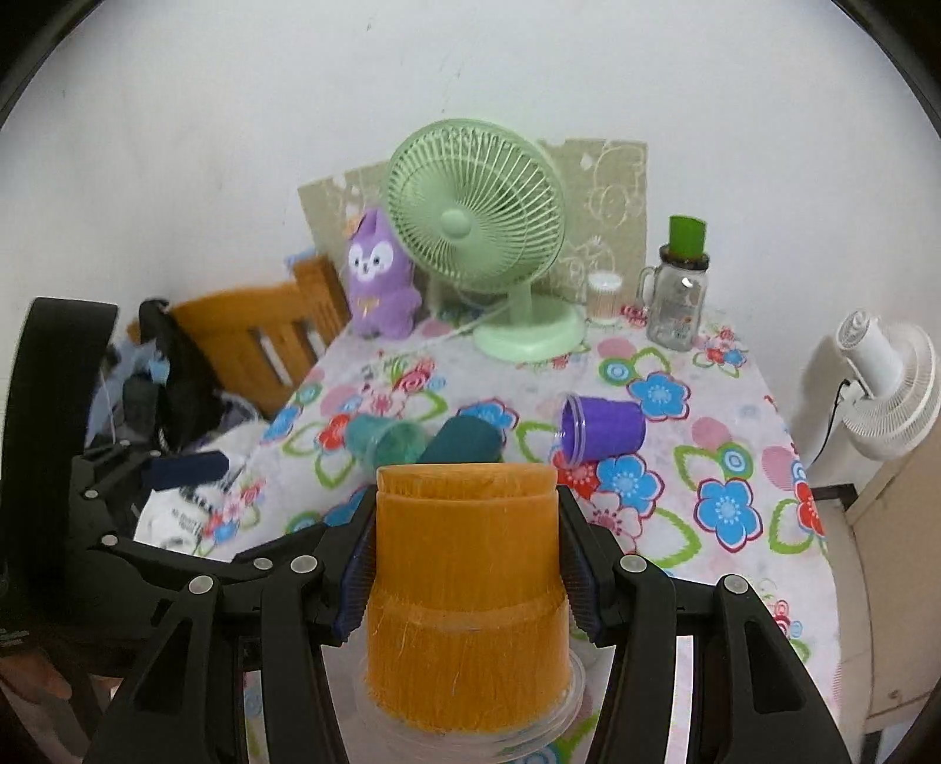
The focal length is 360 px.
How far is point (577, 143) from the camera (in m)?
0.417
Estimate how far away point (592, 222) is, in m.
0.500
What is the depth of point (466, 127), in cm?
27.7
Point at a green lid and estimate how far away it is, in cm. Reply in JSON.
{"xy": [687, 231], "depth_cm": 35.8}
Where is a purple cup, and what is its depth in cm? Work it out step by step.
Pixel: (596, 428)
Edge pixels: (598, 460), (606, 399)
Span in the image = √((606 − 598)² + (460 − 399)²) = 62 px
Actual span ≈ 5.8 cm
Depth = focal length × actual span / span in the image = 360 × 5.8 / 62 = 33.7 cm
